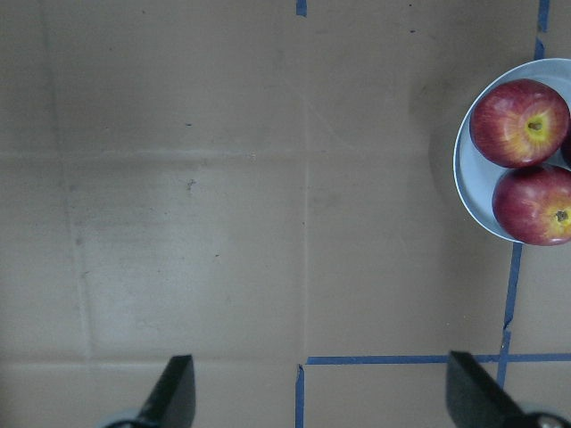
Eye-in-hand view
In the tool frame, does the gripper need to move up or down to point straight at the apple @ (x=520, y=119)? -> up
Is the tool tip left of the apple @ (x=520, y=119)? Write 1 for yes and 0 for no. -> 1
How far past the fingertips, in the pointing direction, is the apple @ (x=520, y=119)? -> approx. 20.9 centimetres
